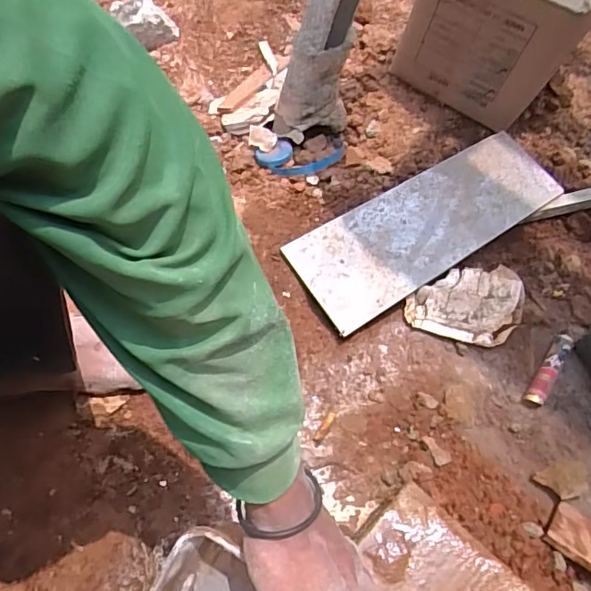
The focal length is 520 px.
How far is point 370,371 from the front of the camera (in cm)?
66.7

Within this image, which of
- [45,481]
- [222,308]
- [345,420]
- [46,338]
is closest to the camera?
[222,308]

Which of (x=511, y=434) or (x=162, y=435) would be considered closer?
(x=162, y=435)

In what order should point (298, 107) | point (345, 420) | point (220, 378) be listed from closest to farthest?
point (220, 378) → point (345, 420) → point (298, 107)

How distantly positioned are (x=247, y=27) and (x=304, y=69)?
0.313m

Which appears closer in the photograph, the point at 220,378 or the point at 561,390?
the point at 220,378

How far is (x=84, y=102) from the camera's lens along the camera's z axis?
0.161 m

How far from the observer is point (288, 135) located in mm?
765

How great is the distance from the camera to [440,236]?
73.0 centimetres

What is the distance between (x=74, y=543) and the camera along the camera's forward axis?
0.522 m

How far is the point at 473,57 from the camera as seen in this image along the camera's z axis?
30.90 inches

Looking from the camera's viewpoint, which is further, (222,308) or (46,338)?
(46,338)

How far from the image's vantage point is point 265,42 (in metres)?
0.874

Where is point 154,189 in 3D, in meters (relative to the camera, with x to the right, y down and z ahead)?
(-0.050, -0.037, 0.185)

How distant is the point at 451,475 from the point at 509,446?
0.109 metres

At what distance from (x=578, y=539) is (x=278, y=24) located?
0.890 meters

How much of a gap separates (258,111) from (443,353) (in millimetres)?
445

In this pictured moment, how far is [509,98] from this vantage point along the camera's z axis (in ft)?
2.697

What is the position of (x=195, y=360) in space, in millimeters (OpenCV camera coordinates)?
(-44, 29, 232)

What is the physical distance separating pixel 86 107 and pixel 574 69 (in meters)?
1.066

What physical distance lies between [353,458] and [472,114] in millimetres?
594

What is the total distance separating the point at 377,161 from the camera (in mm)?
819

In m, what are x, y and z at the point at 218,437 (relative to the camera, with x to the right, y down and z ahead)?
(-0.038, 0.070, 0.258)
